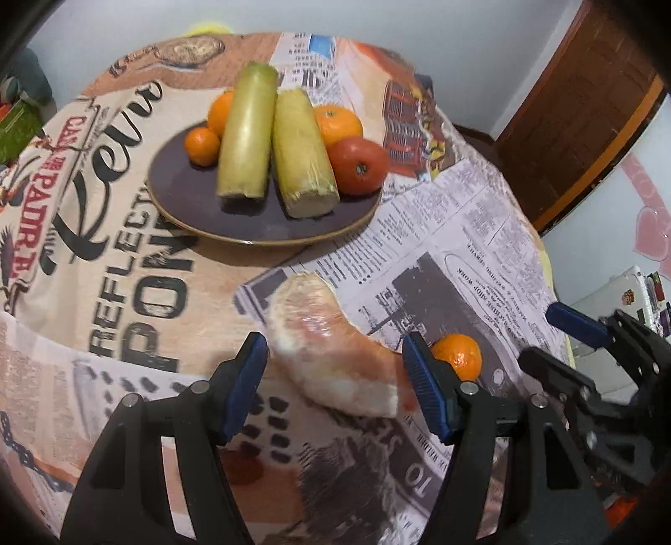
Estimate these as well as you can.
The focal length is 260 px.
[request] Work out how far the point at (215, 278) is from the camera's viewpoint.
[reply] 0.148 meters
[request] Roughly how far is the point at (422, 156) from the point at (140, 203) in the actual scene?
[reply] 0.288 meters
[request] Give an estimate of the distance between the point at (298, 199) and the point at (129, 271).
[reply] 0.126 meters
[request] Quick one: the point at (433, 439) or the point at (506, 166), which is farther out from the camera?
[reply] the point at (506, 166)
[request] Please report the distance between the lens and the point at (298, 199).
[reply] 0.154 meters
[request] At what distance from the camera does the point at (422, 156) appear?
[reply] 0.264 meters
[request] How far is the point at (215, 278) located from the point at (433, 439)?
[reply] 0.173 meters
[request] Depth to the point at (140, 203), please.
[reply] 0.155 meters
